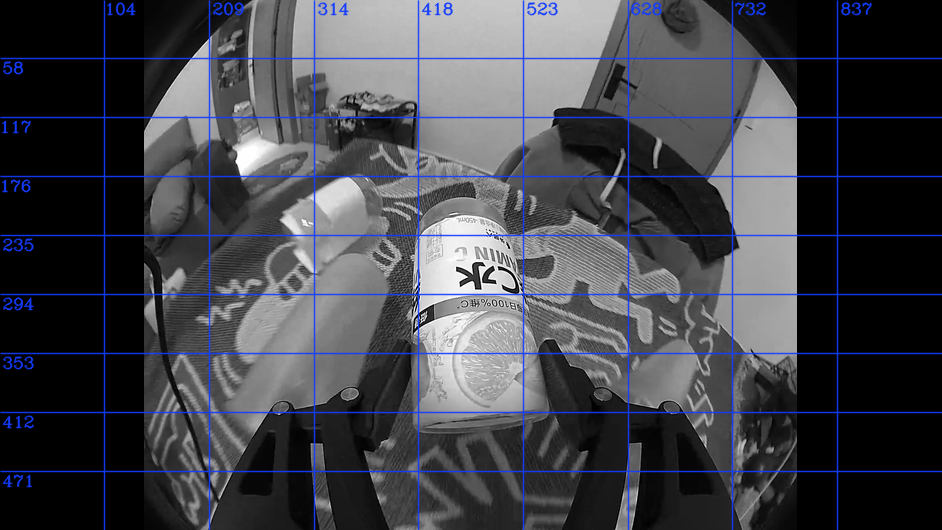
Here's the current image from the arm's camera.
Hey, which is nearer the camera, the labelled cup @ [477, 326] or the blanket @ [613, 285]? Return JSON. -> {"result": "labelled cup"}
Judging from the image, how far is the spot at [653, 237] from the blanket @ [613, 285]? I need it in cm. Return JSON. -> {"result_cm": 24.0}
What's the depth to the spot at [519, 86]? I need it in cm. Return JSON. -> {"result_cm": 108.7}
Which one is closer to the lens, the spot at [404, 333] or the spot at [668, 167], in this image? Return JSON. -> {"result": "spot at [404, 333]"}
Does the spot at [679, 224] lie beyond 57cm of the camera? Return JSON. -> {"result": false}
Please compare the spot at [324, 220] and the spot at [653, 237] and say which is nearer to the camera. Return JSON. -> {"result": "spot at [324, 220]"}
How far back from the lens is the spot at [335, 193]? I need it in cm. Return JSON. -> {"result_cm": 20.7}
